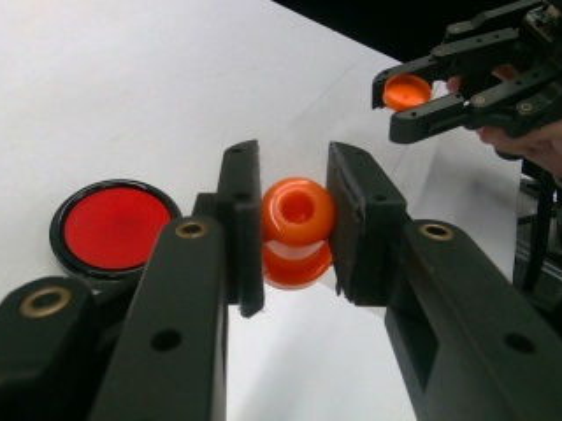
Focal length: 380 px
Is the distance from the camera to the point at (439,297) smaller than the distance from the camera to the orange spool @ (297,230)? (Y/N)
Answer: Y
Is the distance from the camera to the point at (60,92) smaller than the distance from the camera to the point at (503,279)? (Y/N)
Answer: N
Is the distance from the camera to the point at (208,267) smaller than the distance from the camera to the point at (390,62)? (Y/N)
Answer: Y
